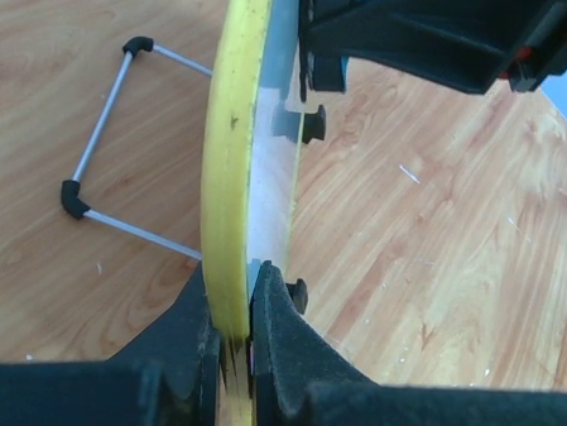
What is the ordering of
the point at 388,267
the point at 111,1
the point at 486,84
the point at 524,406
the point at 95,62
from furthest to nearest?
1. the point at 388,267
2. the point at 111,1
3. the point at 95,62
4. the point at 486,84
5. the point at 524,406

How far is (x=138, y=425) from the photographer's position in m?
0.034

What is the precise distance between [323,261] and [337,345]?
0.064m

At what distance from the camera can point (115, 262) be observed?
31.7 cm

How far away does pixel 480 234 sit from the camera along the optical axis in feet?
1.808

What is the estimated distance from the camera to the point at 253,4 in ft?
0.265

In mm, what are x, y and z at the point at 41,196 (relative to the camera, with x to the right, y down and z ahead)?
(-142, -10, 307)

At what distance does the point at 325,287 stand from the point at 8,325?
22.0cm

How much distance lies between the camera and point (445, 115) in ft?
2.012

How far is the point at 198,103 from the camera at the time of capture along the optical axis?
0.408 meters

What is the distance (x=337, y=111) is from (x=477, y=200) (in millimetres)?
184

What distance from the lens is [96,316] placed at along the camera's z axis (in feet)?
0.978

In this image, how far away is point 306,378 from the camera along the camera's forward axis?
7.4cm

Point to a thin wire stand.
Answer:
[104, 116]

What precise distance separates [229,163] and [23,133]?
0.283 m

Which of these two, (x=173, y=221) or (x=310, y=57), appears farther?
(x=173, y=221)

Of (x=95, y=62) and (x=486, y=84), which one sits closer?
(x=486, y=84)

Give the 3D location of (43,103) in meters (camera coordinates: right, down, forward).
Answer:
(-0.152, -0.070, 0.332)
